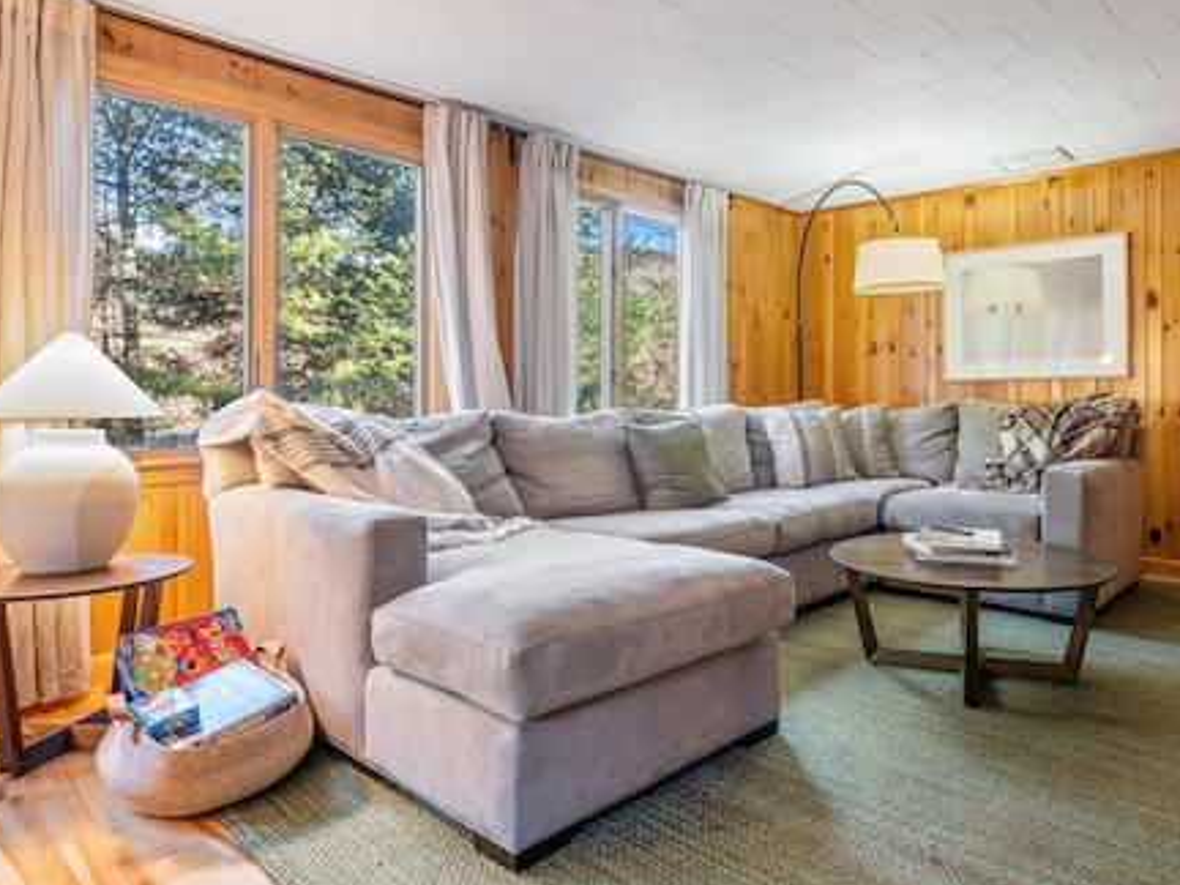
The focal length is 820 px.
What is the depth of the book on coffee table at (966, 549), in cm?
263.9
